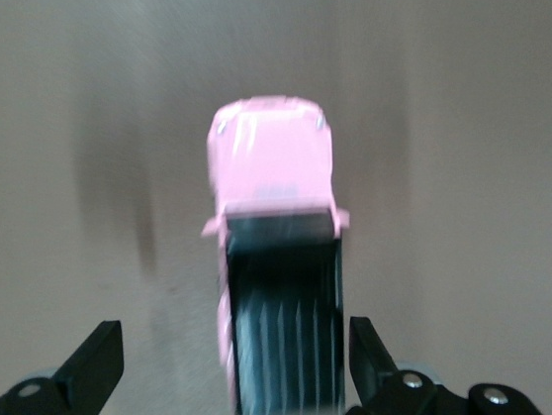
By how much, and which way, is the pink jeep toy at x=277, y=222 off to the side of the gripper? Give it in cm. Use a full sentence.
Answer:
Measured sideways from the fingers, the position of the pink jeep toy at x=277, y=222 is 1.6 centimeters to the right.
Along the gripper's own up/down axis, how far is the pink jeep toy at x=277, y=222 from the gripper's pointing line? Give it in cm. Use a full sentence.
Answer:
The up/down move of the end effector in its own frame that lines it up with the pink jeep toy at x=277, y=222 is 4.9 centimeters up.
